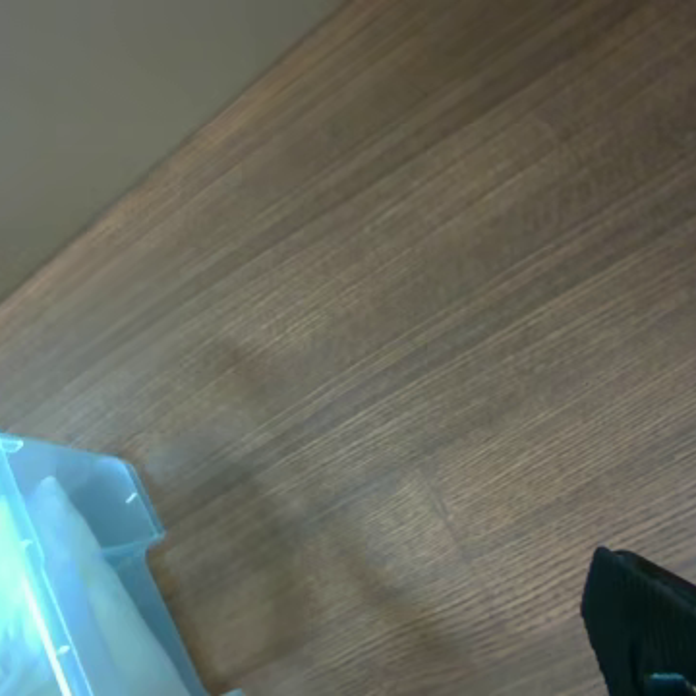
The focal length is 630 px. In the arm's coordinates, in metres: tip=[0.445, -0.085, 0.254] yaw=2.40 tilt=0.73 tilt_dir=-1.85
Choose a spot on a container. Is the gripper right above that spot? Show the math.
Container: pixel (53, 654)
Going straight down, the gripper lands at: (482, 509)
Offset right in the image ≈ -0.164 m
Offset up in the image ≈ -0.059 m
Image right, in the arm's axes = (cos(yaw), sin(yaw)) = (cos(2.40), sin(2.40)) = (-0.737, 0.675)
Image up, in the arm's axes = (-sin(yaw), cos(yaw)) = (-0.675, -0.737)
Move = offset right × image right + offset up × image up = -0.164 × (-0.737, 0.675) + (-0.059) × (-0.675, -0.737) = (0.161, -0.067) m
Goal = tip + move = (0.445, -0.085) + (0.161, -0.067) = (0.606, -0.152) m
Distance to move = √(0.161² + (-0.067)²) = 0.174 m
Lined up (within 0.02 m)? 0.174 ≥ 0.02, so no
